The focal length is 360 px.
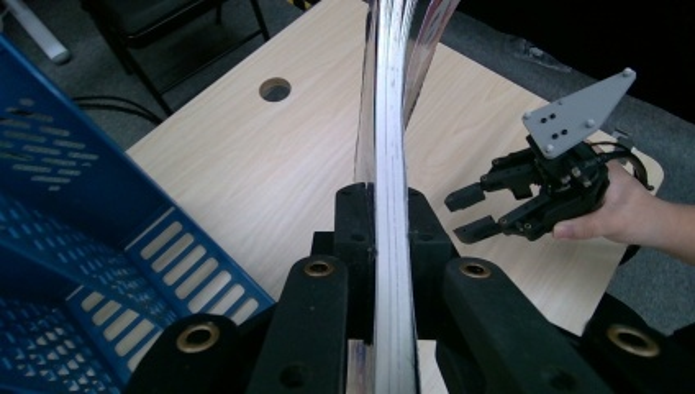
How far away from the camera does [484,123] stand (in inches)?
20.35

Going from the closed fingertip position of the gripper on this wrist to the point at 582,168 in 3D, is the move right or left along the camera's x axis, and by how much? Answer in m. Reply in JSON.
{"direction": "right", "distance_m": 0.187}

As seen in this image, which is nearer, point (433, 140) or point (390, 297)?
point (390, 297)

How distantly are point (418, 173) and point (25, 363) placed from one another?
0.444m

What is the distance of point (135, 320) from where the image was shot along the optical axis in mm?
404

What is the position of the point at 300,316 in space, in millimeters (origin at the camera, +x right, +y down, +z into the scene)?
(-8, 20, 61)

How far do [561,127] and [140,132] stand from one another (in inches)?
55.52

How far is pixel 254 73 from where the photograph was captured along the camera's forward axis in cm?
56.9

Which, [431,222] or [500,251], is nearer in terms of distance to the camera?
[431,222]

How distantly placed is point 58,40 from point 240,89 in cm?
148.7

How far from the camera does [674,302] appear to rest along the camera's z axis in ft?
3.375

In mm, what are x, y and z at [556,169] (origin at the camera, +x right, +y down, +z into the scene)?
(185, -24, 314)

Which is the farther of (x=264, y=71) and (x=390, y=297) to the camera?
(x=264, y=71)

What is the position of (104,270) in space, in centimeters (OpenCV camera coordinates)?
(-22.2, 6.6, 32.2)

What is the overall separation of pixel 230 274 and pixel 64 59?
162.7 centimetres

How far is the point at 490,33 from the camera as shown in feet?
4.516

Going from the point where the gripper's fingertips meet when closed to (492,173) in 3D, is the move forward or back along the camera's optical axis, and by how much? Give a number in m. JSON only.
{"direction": "forward", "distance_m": 0.255}

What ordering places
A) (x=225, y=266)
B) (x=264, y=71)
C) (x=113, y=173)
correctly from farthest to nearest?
(x=264, y=71) > (x=225, y=266) > (x=113, y=173)

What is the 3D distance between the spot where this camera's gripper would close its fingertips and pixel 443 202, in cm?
37.0

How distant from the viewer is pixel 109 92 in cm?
140.4

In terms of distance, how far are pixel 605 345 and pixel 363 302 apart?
45mm

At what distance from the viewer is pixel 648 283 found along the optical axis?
41.48 inches

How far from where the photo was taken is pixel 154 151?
507 millimetres

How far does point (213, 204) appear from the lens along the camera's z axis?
1.538 feet

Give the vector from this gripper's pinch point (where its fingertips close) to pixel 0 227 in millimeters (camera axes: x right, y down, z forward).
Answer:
(-233, 12, 114)

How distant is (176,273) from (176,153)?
0.577ft

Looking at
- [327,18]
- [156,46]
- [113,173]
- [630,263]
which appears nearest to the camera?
[113,173]
